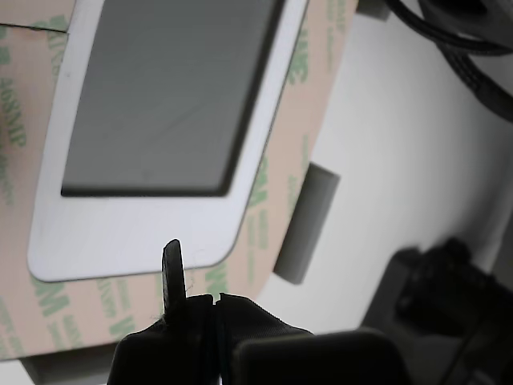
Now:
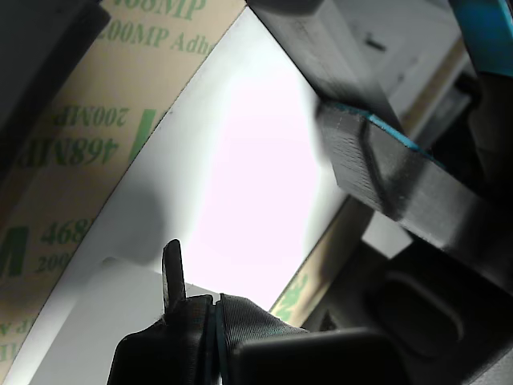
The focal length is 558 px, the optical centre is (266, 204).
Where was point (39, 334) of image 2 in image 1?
out of view
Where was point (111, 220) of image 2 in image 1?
out of view
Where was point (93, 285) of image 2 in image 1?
out of view
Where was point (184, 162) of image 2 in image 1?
out of view
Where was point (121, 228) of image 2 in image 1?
out of view
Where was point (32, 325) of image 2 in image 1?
out of view
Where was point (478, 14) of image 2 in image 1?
out of view
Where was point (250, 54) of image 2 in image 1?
out of view
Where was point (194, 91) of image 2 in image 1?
out of view
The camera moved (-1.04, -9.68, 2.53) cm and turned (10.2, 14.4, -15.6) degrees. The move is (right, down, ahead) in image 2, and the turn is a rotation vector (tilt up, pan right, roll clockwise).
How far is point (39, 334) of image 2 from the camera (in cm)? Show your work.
Match in image 1: out of view, so can't triangulate
Estimated depth ~ 11.7 cm
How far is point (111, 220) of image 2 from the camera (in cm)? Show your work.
Match in image 1: out of view, so can't triangulate
Estimated depth ~ 11.7 cm
